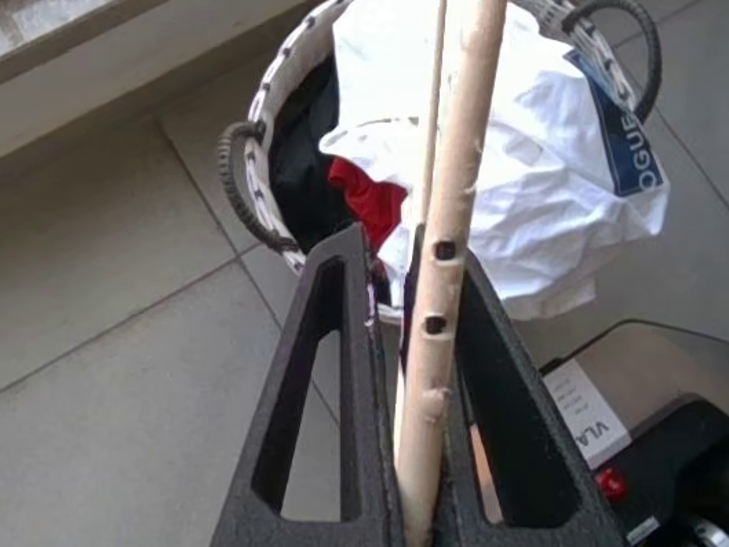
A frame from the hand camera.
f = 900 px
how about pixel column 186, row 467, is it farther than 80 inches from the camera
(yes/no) no
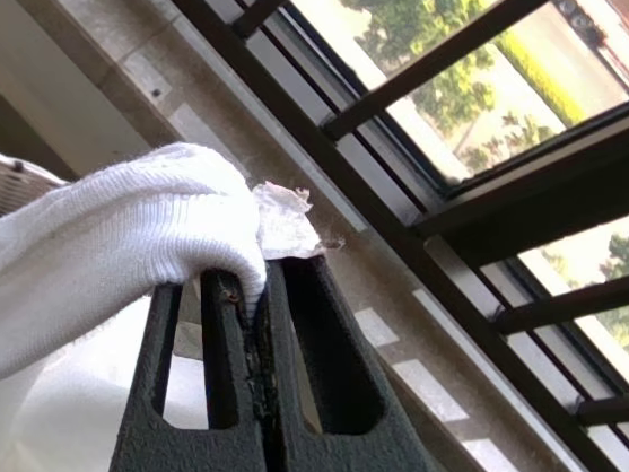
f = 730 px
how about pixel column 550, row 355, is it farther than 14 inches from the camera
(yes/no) yes
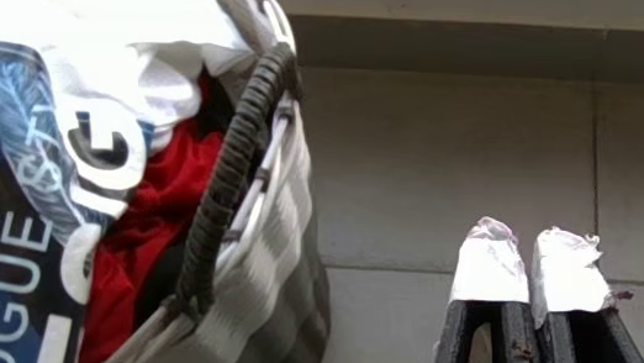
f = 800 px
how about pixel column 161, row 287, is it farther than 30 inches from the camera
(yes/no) no
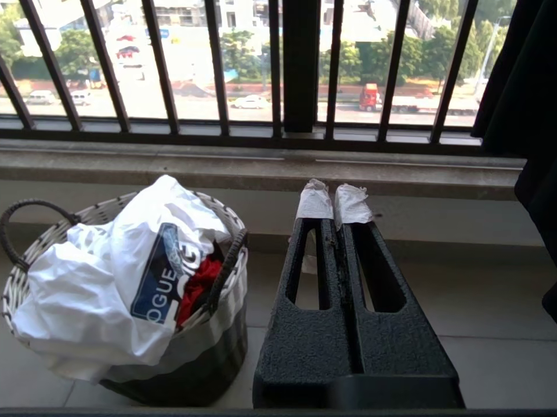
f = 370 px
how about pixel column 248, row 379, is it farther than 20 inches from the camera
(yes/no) yes
